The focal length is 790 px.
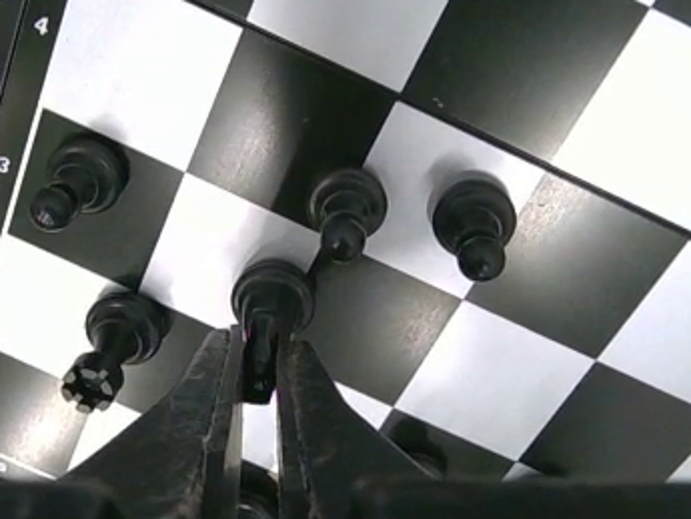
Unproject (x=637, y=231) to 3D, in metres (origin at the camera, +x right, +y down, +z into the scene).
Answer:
(0.056, -0.005, 0.156)

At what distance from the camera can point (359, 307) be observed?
0.168m

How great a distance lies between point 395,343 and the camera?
171mm

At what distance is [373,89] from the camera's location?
5.77 inches

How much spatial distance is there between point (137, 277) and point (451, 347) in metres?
0.069

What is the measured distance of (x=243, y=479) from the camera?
19.1 centimetres

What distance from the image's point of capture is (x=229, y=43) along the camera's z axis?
14.4 cm

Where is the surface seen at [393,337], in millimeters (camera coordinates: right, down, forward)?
(10, 17, 170)

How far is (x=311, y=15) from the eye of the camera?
14.1 cm

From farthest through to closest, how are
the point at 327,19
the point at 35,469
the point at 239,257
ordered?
the point at 35,469 → the point at 239,257 → the point at 327,19

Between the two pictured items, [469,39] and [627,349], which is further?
[627,349]

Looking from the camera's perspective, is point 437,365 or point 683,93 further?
point 437,365

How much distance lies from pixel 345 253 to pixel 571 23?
0.184ft

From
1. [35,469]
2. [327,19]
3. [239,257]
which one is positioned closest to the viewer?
[327,19]

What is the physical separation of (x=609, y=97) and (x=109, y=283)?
0.108 m

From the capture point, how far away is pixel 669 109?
0.477 feet

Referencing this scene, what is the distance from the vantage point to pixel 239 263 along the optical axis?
0.165m

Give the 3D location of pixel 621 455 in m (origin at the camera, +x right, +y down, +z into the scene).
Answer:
(0.061, 0.044, 0.181)

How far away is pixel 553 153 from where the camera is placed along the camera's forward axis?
150 mm

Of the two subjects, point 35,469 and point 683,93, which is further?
point 35,469
